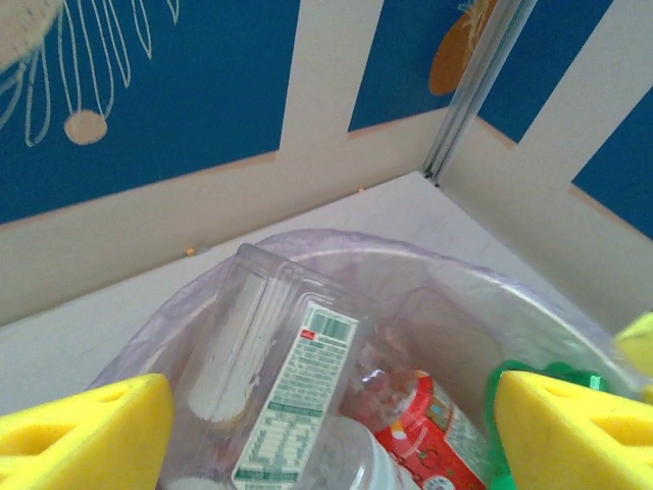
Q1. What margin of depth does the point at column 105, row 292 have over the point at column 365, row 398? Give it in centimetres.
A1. 27.4cm

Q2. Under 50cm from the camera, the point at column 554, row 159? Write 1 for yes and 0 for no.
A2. 0

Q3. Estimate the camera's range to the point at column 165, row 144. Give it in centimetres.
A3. 43.9cm

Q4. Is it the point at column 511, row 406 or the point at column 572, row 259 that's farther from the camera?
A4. the point at column 572, row 259

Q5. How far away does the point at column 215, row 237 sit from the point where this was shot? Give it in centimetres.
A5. 60.0cm

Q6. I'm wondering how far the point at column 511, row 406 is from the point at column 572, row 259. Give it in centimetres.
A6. 72.6cm

